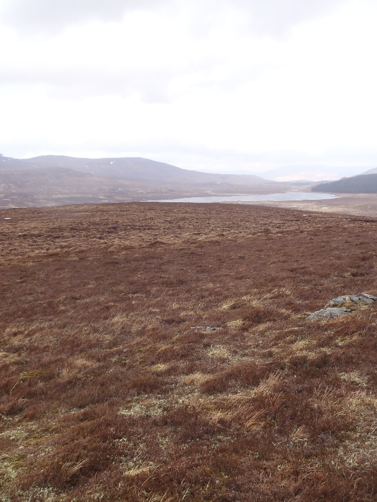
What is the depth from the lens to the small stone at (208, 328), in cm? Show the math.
Edges: (192, 328), (222, 328)
Real size across the view ≈ 37.9 cm
Apparent size = 222 − 192 = 30 px
Focal length ≈ 540 px
Depth = focal length × real size ÷ apparent size = 540 × 37.9 ÷ 30 = 682.2 cm
